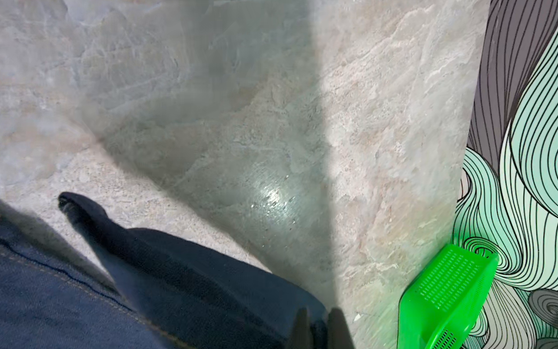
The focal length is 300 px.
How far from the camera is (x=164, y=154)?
0.204m

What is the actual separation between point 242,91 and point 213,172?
0.199 ft

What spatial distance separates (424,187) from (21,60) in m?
0.485

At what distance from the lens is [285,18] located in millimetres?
206

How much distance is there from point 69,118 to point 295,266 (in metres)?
0.254

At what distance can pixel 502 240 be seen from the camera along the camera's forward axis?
59.1cm

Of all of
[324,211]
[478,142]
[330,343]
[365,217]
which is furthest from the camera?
[478,142]

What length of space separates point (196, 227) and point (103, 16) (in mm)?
145

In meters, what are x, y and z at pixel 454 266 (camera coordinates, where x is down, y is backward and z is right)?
(0.186, -0.615, 0.383)

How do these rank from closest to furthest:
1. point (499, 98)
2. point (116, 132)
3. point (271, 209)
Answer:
point (116, 132)
point (271, 209)
point (499, 98)

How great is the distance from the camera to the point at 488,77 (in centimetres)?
42.8

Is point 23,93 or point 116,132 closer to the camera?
point 23,93

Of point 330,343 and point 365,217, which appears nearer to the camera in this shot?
point 330,343

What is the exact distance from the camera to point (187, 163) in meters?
0.216

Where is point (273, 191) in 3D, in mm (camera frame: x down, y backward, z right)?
(14, -276, -3)

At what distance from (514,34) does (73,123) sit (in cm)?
50.9

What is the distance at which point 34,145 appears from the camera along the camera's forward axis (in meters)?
0.165

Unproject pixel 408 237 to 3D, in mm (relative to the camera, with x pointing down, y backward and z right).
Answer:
(105, -514, 234)

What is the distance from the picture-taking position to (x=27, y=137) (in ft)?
0.533

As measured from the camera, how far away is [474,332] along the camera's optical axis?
34.15 inches

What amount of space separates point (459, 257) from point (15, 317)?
70.6 cm

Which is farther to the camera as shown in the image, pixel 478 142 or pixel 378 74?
pixel 478 142

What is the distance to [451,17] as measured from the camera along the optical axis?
31.3 centimetres
